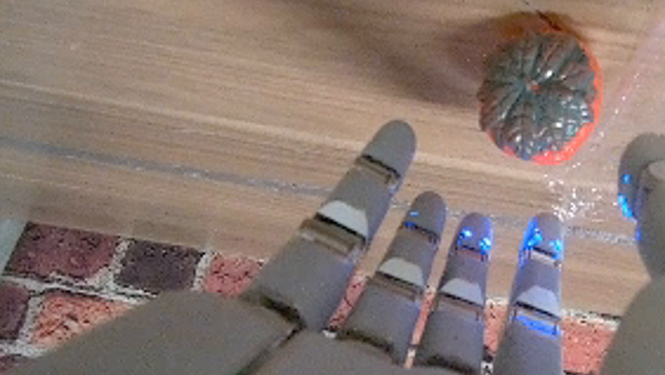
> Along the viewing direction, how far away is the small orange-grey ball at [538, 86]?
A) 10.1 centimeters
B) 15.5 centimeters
B
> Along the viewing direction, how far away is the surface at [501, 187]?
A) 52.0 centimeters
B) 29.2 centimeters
B
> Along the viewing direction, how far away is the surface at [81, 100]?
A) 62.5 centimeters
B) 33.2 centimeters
B
